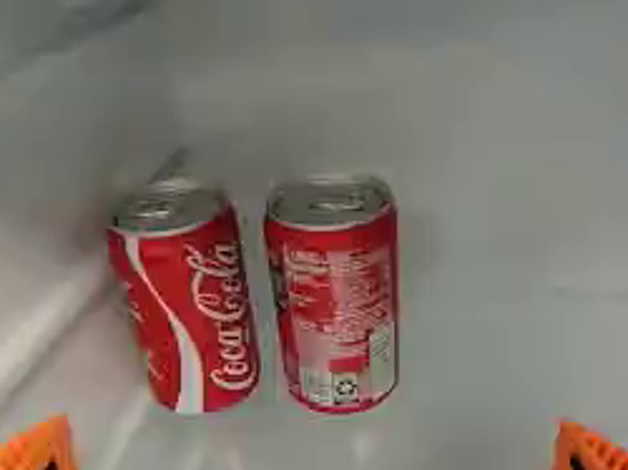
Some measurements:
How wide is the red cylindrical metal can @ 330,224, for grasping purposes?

Roughly 0.054 metres

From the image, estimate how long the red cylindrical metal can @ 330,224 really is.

Roughly 0.109 metres

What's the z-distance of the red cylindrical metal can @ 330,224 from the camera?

Roughly 0.242 metres

